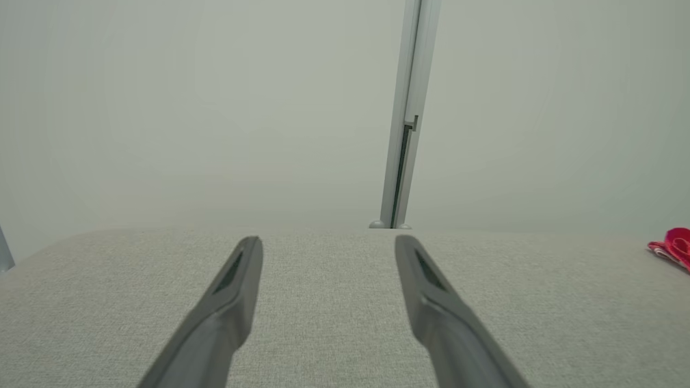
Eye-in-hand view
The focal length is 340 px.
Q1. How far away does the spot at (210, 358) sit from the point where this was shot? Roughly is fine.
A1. about 0.06 m

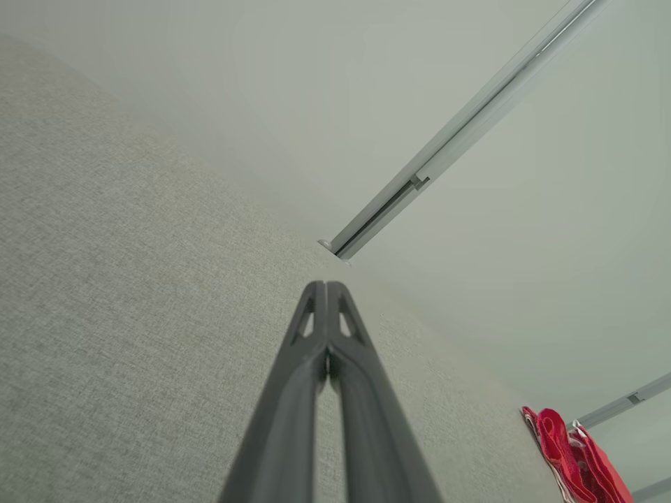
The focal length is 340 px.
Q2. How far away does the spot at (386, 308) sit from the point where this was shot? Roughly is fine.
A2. about 0.47 m

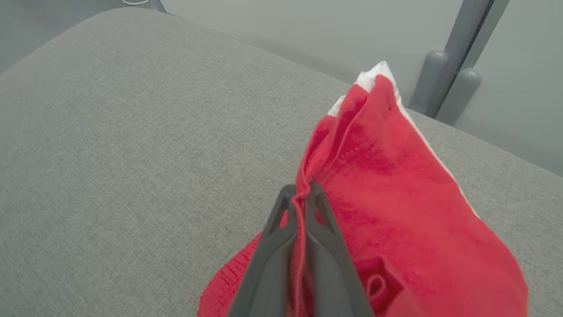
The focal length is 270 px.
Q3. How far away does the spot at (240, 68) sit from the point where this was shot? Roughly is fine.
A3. about 0.34 m

